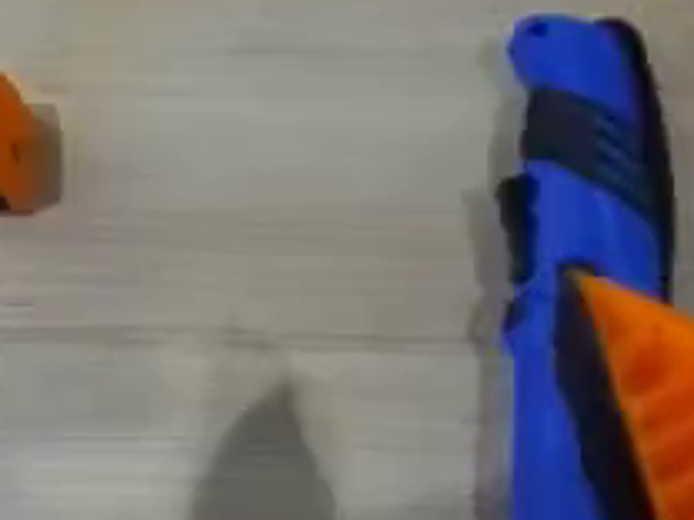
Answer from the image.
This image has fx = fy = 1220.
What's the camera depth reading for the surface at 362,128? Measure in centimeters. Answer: about 42.8 cm
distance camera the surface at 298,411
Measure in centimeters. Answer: about 40.8 cm
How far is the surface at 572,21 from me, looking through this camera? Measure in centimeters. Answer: about 39.9 cm
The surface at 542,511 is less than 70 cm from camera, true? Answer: yes
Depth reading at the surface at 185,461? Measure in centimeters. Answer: about 40.5 cm
